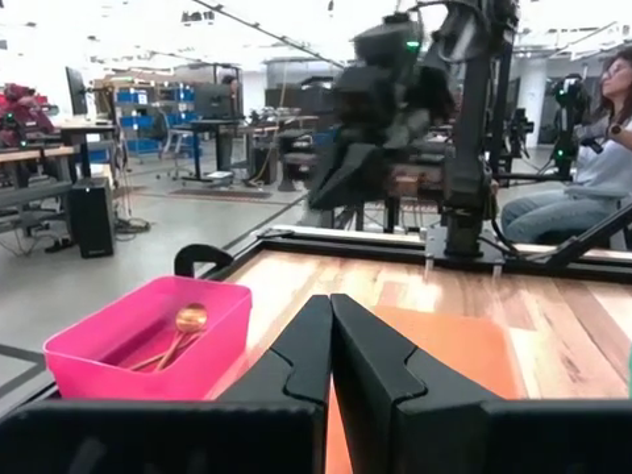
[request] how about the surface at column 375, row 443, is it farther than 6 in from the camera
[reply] No.
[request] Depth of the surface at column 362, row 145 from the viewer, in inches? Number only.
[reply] 15.7
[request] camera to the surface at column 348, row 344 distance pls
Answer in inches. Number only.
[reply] 3.3
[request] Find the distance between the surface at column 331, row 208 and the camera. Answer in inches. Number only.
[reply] 15.3
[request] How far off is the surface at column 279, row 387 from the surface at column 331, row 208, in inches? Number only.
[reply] 13.1
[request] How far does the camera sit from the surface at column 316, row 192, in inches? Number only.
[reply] 15.2
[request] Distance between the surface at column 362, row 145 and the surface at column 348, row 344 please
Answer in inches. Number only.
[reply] 13.2
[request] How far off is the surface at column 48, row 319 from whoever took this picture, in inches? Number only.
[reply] 91.5
